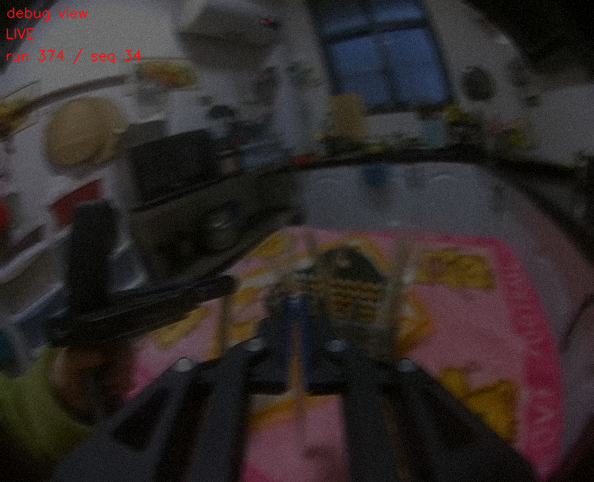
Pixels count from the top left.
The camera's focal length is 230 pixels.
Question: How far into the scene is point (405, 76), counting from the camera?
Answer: Its depth is about 4.6ft.

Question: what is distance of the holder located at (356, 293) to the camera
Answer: 1.0ft.

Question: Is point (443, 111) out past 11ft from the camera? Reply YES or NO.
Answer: NO

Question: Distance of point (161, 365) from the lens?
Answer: Looks like 1.1ft.

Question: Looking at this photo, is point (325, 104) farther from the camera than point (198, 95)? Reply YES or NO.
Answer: YES

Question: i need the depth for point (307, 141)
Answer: Roughly 6.2ft from the viewpoint.

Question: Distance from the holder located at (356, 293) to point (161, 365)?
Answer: ~1.2ft

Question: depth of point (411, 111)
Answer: It's about 4.8ft away.

